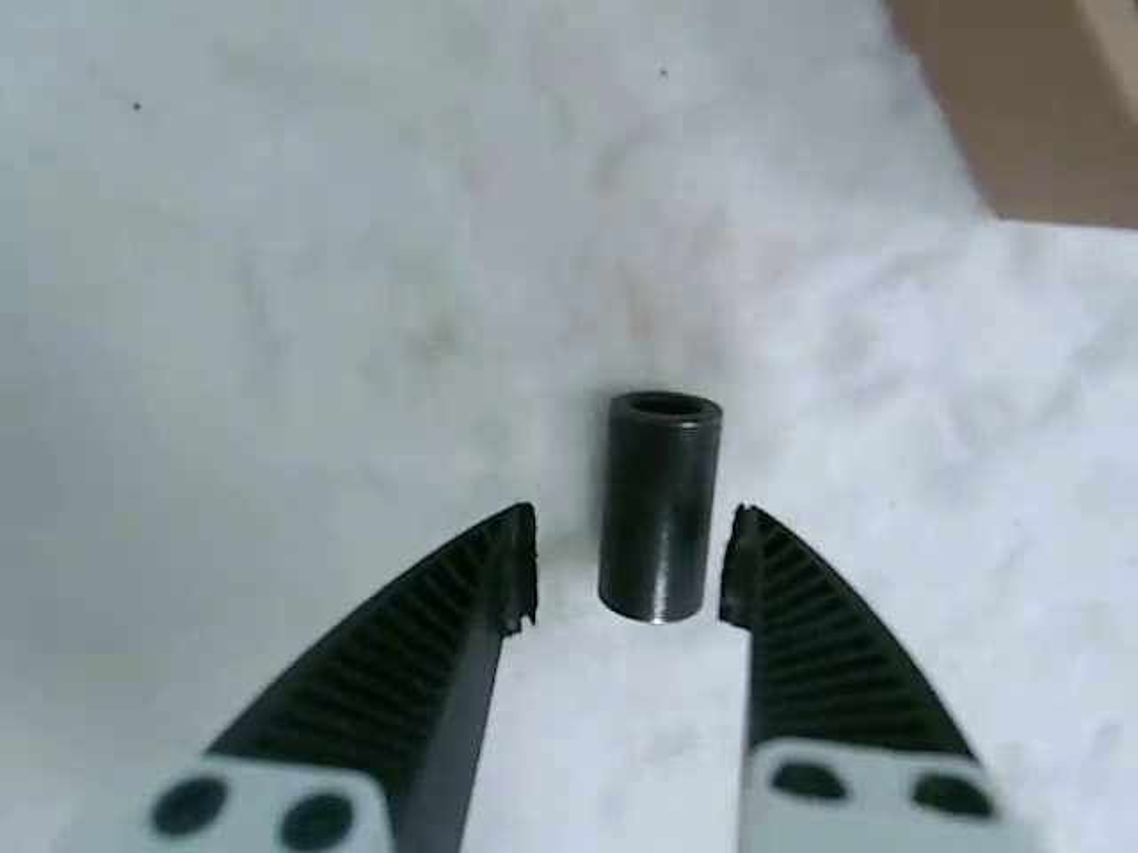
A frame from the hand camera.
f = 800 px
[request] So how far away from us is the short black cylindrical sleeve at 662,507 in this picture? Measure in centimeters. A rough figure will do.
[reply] approximately 12 centimeters
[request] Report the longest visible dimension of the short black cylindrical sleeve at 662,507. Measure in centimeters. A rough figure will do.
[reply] approximately 4 centimeters
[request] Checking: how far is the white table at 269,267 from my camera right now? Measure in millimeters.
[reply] approximately 126 millimeters
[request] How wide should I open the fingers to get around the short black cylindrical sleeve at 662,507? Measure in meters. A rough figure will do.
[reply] approximately 0.02 meters
